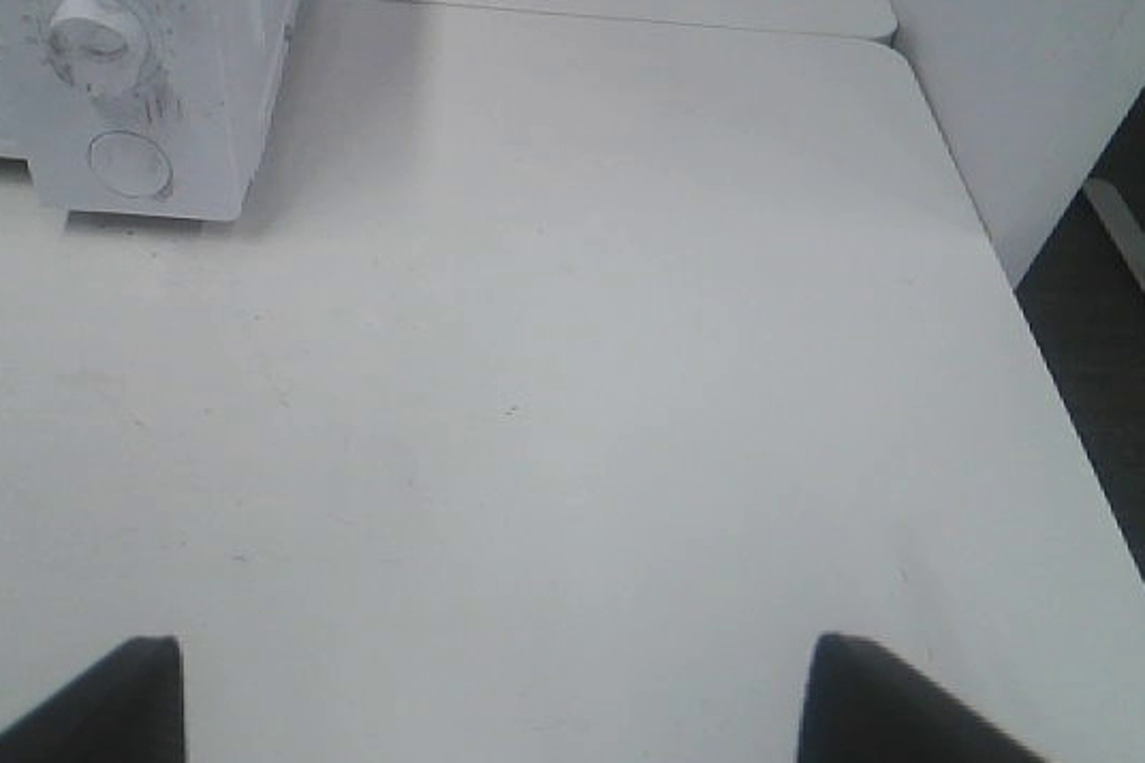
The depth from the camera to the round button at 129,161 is 48.4 cm.
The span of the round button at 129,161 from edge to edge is 3.6 cm.
